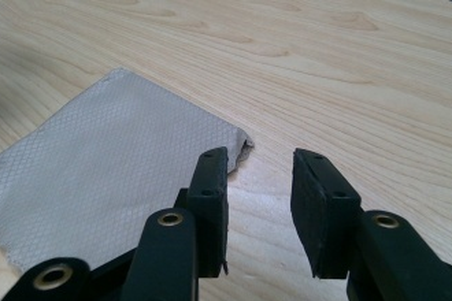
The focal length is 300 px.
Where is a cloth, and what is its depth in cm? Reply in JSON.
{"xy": [65, 196], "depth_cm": 16.9}
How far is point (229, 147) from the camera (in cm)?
18.0
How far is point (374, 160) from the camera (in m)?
0.17
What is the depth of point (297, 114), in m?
0.19
